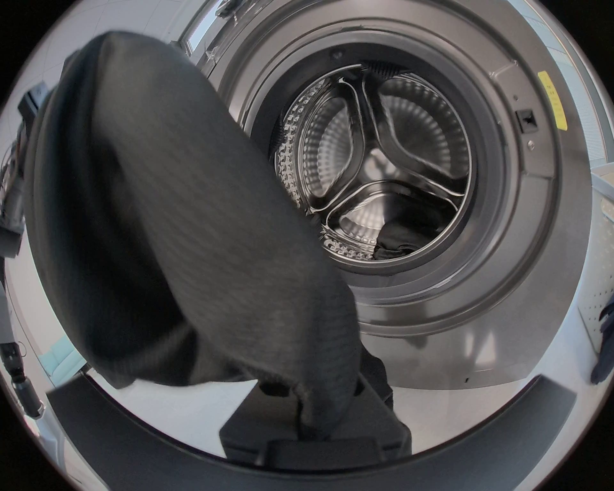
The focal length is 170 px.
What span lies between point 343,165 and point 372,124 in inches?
5.19

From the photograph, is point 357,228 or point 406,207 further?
point 357,228

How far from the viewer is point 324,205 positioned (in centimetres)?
52.7

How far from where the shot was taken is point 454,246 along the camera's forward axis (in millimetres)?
153

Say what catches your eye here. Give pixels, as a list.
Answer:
- cloth [178, 243]

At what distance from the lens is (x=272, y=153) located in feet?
0.844

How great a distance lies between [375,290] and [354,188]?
318 mm

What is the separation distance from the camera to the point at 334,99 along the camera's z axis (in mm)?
364

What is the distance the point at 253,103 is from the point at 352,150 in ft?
0.967

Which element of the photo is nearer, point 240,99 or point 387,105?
point 240,99

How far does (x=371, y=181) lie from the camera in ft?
1.323

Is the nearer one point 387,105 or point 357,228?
point 387,105

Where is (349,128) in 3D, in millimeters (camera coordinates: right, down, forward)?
(110, -301, 372)

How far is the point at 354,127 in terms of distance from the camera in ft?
1.180

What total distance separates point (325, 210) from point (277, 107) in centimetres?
36.7

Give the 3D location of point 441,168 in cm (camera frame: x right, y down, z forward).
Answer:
(32.3, -18.2, 31.3)

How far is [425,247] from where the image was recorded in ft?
0.700

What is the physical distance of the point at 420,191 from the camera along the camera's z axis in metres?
0.351
